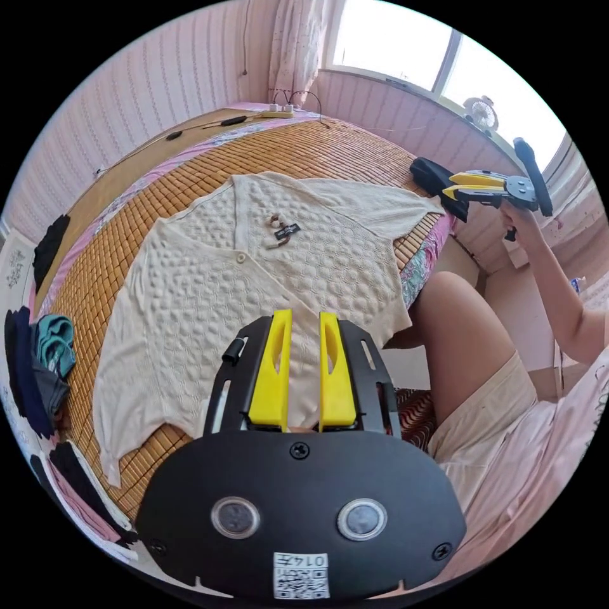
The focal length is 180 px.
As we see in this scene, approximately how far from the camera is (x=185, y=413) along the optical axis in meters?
0.251

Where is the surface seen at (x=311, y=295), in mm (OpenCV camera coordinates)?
(10, -29, 338)

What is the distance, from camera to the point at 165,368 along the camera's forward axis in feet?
0.892

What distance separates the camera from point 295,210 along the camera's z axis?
41.0cm

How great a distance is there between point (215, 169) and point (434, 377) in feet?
3.122

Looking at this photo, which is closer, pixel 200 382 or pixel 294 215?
pixel 200 382

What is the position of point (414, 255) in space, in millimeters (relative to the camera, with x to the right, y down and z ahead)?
(298, -150, 428)

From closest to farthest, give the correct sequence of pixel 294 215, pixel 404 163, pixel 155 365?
pixel 155 365
pixel 294 215
pixel 404 163

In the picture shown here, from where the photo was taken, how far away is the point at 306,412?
291 millimetres

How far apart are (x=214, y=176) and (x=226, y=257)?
0.402m

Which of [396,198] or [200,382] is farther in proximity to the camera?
[396,198]

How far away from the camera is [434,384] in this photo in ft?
1.156

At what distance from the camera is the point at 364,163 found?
0.571 metres

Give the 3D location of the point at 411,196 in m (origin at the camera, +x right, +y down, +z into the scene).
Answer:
(0.386, -0.416, 0.512)

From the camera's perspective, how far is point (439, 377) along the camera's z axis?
0.340m

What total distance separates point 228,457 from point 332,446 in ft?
0.110

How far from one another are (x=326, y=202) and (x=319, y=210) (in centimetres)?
3.9

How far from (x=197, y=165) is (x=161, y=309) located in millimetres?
629

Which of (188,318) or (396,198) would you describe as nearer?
(188,318)

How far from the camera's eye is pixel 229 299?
327 mm

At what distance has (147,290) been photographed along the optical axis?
317mm

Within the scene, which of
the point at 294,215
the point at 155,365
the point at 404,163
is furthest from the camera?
the point at 404,163

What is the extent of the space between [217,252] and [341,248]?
28.1 cm
